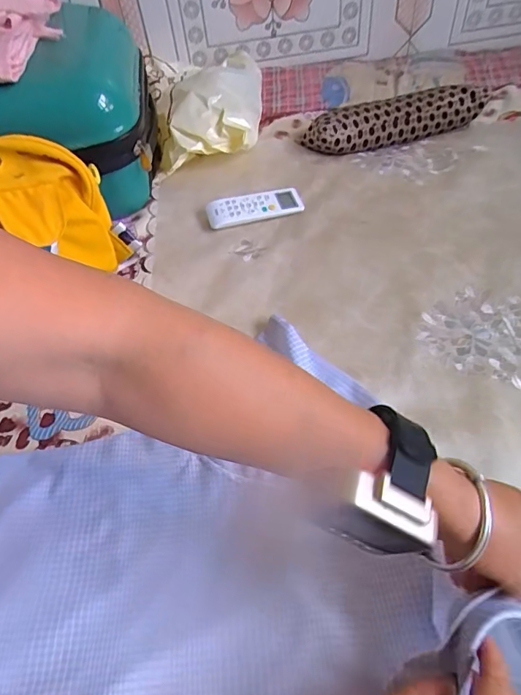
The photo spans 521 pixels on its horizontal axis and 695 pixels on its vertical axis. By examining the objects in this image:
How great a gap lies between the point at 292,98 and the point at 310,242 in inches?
14.32

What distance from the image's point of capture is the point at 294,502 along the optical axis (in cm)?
43.3

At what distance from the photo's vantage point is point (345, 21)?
830 mm

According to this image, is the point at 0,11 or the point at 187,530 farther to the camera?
the point at 0,11

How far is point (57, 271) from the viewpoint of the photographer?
0.21 metres

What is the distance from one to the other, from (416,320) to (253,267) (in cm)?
20.9

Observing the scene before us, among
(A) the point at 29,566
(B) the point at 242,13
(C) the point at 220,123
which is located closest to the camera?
(A) the point at 29,566

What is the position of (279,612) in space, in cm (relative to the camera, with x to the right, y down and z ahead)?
(1.4, 20.3, 37.3)

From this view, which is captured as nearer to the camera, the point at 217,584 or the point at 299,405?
the point at 299,405

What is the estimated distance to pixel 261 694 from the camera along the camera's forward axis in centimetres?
34.4

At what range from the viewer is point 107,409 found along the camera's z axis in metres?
0.24

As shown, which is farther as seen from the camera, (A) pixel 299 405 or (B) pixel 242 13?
(B) pixel 242 13

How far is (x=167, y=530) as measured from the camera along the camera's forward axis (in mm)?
424

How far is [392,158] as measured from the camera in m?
0.72

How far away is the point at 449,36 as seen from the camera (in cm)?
86.9

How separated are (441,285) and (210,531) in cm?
38.5

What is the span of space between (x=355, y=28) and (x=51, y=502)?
0.89 m

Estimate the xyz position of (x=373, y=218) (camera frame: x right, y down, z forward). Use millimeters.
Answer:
(154, -176, 648)

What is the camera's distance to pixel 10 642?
370 millimetres

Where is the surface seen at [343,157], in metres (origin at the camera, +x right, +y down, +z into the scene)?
(0.128, -0.296, 0.738)

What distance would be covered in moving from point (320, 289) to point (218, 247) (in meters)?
0.15

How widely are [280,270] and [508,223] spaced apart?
12.46 inches

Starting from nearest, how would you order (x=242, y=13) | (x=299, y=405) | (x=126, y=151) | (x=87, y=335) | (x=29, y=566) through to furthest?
(x=87, y=335) < (x=299, y=405) < (x=29, y=566) < (x=126, y=151) < (x=242, y=13)
